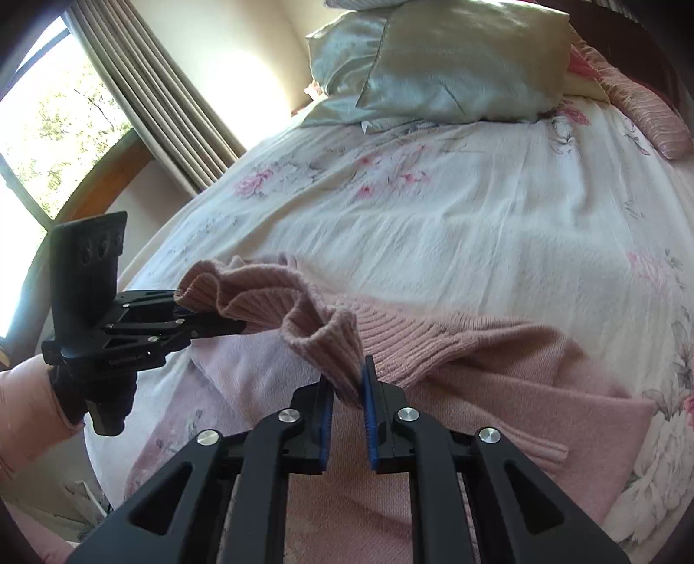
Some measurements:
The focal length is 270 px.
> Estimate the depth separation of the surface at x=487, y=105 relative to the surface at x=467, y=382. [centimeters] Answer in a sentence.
Depth-wise, the surface at x=487, y=105 exceeds the surface at x=467, y=382 by 18.9 centimetres.
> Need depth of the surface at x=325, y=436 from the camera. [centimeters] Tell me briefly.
The depth of the surface at x=325, y=436 is 7.5 centimetres.
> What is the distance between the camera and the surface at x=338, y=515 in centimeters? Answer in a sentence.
The distance between the lens and the surface at x=338, y=515 is 16.0 centimetres.
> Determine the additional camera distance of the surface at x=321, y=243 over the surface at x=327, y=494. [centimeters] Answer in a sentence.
How much farther the surface at x=321, y=243 is than the surface at x=327, y=494 from the camera: 17.1 centimetres.
